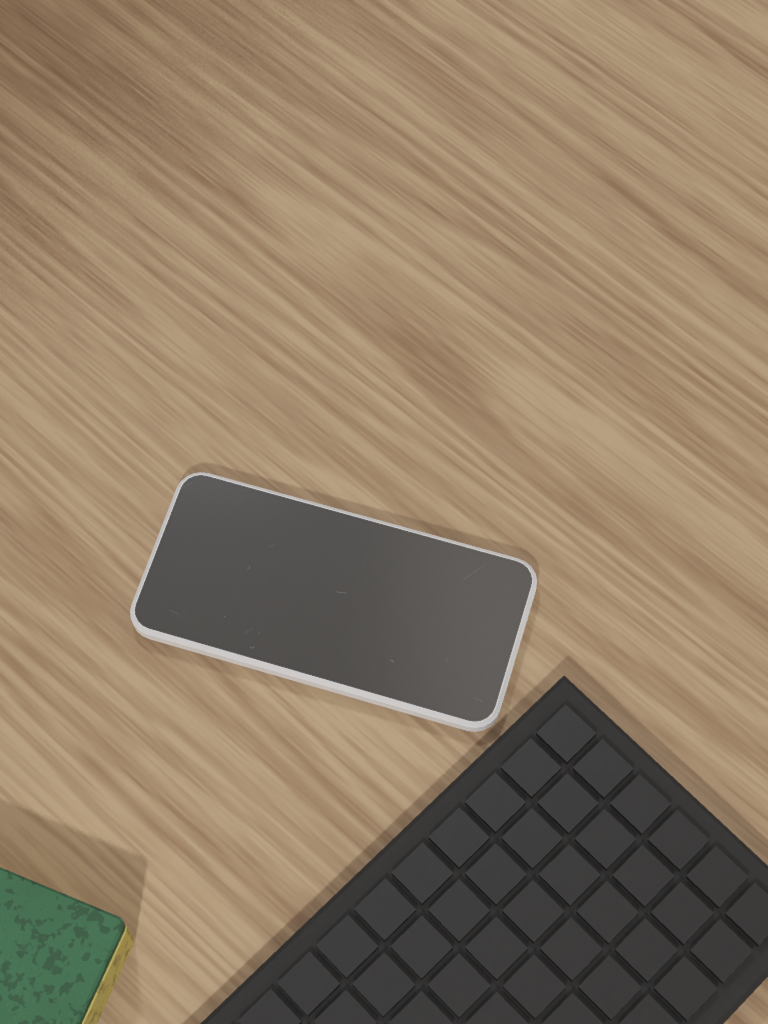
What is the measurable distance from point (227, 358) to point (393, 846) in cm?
22.4

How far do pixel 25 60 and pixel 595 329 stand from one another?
0.290 meters

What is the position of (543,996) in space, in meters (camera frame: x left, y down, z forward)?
(-0.057, 0.172, 0.683)

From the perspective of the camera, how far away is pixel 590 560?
770 mm

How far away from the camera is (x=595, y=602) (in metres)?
0.762

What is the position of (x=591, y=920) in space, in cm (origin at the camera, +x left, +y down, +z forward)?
(-7.5, 14.7, 69.4)

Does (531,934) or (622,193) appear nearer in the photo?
(531,934)

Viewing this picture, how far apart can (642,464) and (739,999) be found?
0.719ft

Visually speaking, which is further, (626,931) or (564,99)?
(564,99)

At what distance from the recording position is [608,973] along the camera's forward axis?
0.686m

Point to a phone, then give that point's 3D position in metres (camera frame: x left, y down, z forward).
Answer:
(336, 601), at (0.019, 0.035, 0.756)

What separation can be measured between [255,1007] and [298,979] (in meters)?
0.018

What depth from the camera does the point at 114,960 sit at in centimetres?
68.8

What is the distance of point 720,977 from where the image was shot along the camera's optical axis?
68.5 cm

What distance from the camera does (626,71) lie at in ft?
2.843

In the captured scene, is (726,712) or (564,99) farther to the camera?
(564,99)

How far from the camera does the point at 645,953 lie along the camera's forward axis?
27.13 inches

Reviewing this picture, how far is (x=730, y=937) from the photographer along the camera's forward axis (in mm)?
691
